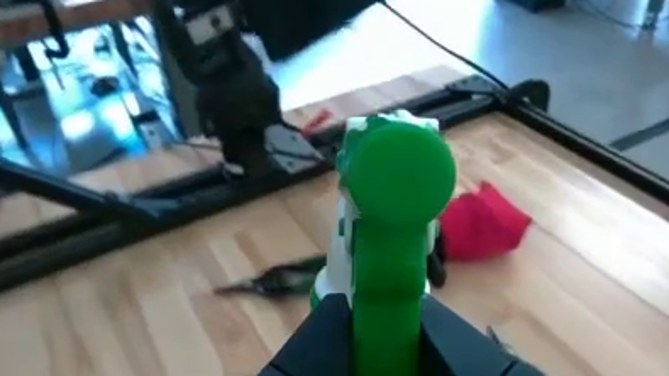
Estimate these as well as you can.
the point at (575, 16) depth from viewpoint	3.38 m
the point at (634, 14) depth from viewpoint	3.27 m
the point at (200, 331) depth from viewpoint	0.50 m
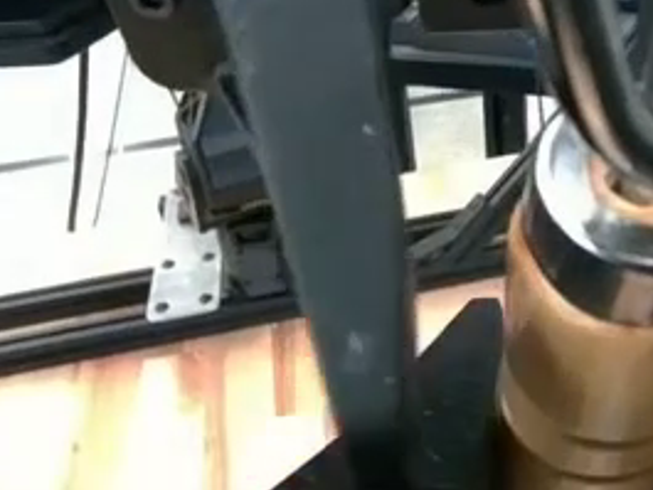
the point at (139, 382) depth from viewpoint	0.57 m
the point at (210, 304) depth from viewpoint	0.59 m
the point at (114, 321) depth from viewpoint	0.61 m
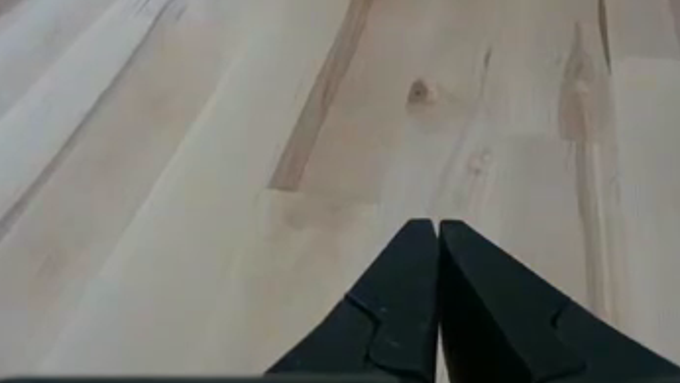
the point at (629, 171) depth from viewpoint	0.22 m
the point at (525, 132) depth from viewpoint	0.24 m
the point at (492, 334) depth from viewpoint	0.07 m
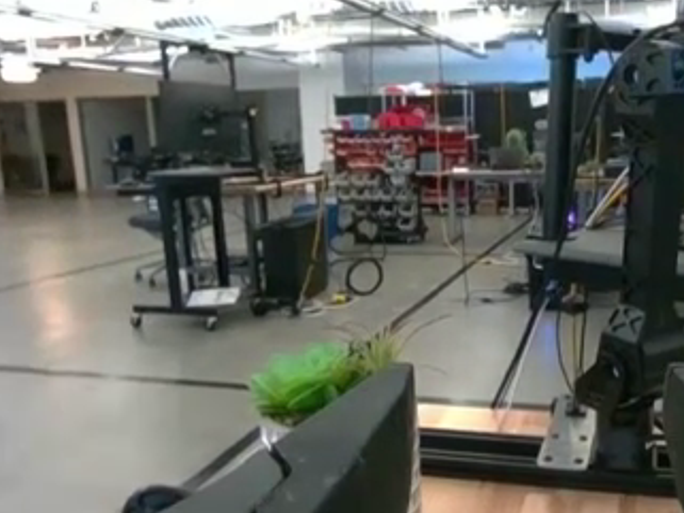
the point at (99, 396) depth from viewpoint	3.63 m
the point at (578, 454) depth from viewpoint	0.67 m
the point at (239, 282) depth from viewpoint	5.33 m
